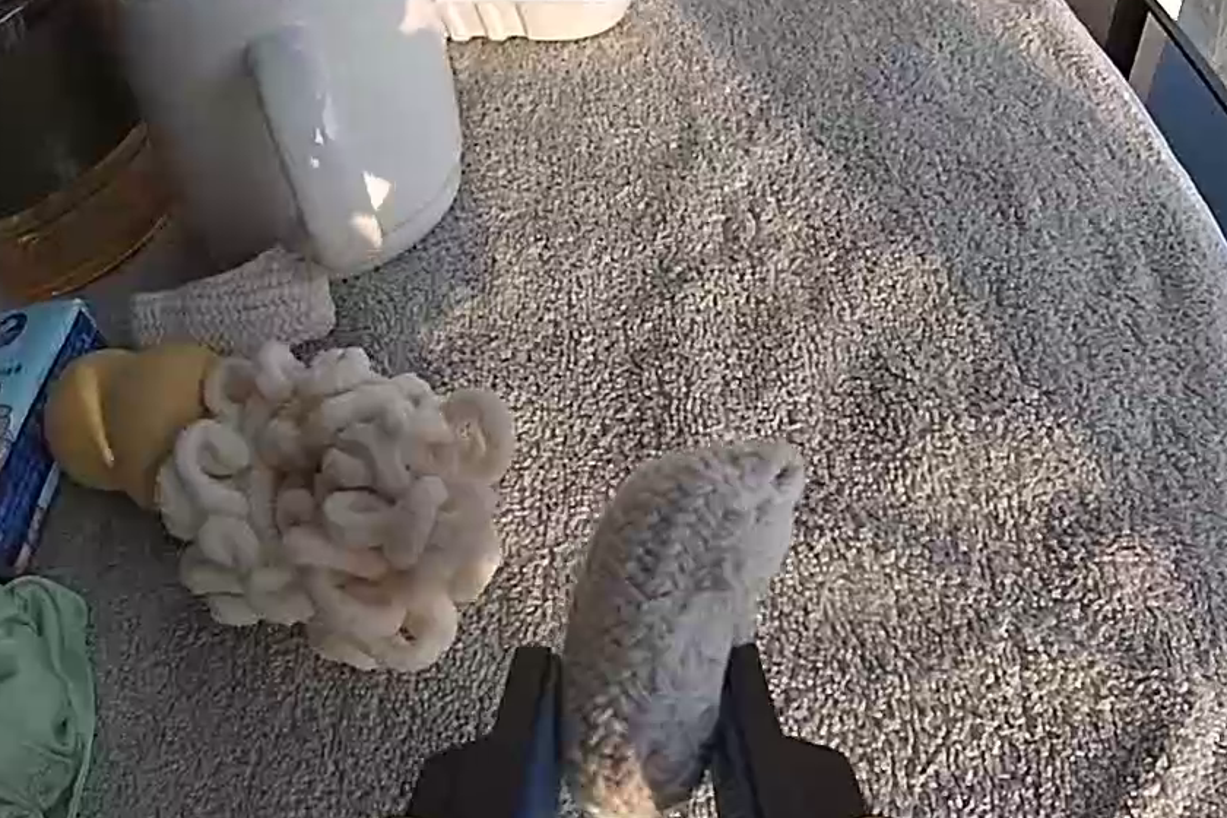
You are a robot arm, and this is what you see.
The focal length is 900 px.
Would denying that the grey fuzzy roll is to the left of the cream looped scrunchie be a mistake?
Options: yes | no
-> no
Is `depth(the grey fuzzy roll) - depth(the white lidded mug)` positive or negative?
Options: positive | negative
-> negative
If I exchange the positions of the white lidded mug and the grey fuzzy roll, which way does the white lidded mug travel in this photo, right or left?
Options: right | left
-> right
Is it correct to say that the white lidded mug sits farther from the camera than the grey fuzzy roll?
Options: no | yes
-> yes
